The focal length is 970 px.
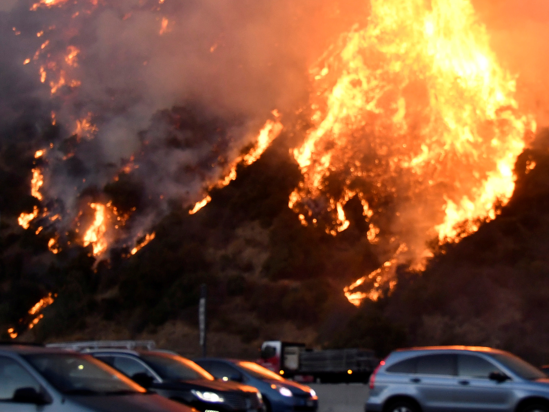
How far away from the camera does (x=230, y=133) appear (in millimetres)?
79457

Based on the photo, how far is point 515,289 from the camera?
57089mm

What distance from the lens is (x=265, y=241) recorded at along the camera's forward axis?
68806mm

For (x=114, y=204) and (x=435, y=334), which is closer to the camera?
(x=435, y=334)

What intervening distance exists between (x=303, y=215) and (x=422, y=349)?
51.8 m

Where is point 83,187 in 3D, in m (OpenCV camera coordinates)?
(-15.21, -1.53, 79.49)

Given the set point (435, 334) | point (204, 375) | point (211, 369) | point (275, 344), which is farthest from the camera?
point (435, 334)

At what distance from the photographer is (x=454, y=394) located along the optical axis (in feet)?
54.1

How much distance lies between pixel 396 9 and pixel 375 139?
1083 cm

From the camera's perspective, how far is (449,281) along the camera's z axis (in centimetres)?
5836

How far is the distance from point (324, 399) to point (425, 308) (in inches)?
1300

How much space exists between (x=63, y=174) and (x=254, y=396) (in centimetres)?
6845

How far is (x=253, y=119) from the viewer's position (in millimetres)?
79654

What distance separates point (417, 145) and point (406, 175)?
2387mm

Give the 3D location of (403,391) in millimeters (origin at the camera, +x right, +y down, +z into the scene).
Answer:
(2254, 3255, 16988)

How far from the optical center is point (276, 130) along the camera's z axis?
255 ft

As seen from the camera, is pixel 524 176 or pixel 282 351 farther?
pixel 524 176

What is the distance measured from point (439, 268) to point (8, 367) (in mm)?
51210

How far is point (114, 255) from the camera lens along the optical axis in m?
73.1

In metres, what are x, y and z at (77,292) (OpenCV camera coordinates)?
(-13.46, 5.94, 68.61)

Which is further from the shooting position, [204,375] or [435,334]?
[435,334]

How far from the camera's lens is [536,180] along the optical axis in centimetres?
6511

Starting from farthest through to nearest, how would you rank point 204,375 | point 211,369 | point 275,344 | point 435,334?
point 435,334
point 275,344
point 211,369
point 204,375
